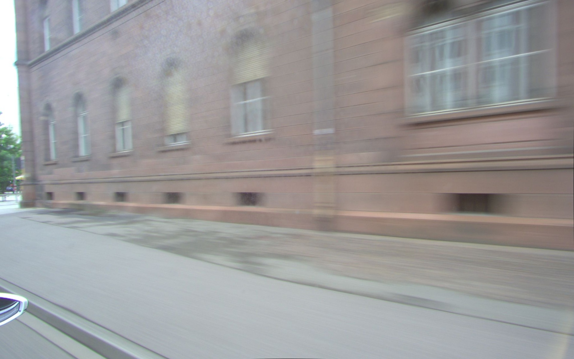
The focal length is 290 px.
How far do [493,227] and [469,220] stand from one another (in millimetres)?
351

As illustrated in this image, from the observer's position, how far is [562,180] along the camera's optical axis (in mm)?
4568

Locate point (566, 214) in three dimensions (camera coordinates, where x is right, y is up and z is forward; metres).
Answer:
(4.34, -0.45, 4.57)

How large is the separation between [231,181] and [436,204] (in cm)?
515

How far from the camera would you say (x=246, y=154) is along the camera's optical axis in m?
8.04

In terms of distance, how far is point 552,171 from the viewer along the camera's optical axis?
464 cm

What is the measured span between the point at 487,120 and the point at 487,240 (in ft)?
6.88

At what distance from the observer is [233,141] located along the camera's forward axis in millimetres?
8175

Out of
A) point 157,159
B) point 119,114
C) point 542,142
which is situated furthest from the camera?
point 119,114

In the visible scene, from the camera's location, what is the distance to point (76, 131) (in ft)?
43.9

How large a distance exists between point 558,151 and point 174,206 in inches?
370

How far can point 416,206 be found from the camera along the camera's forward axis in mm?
5702

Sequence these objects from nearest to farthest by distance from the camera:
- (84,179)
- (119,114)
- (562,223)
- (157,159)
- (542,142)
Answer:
(562,223), (542,142), (157,159), (119,114), (84,179)

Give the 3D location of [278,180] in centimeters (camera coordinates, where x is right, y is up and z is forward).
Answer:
(-21, 11, 736)

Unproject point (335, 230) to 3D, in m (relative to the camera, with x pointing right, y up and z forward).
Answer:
(1.07, -0.97, 6.51)

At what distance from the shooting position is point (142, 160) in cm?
1062

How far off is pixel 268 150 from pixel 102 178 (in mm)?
8372

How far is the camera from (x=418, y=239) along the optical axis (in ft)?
18.4

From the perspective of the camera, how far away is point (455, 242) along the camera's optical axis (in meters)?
5.29

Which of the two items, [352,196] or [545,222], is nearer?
[545,222]

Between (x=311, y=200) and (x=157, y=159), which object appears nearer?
(x=311, y=200)

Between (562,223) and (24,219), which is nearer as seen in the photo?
(562,223)

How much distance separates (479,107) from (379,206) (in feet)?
8.31
